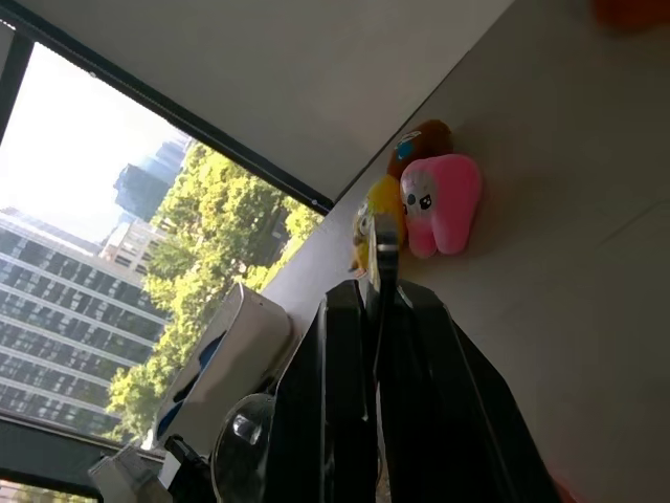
Input: Can you tell me if the pink toy located at (441,186) is narrow enough for a gripper that opens to 5 in?
a. Yes
b. No
Output: a
Input: In camera-relative terms, what left/right, up/down and forward/back movement carries the pink toy located at (441,186) to the position of the yellow toy located at (382,199)?
a. 1.7 in right, then 0.1 in down, then 2.6 in forward
b. 1.7 in left, then 0.1 in down, then 2.6 in forward
Output: b
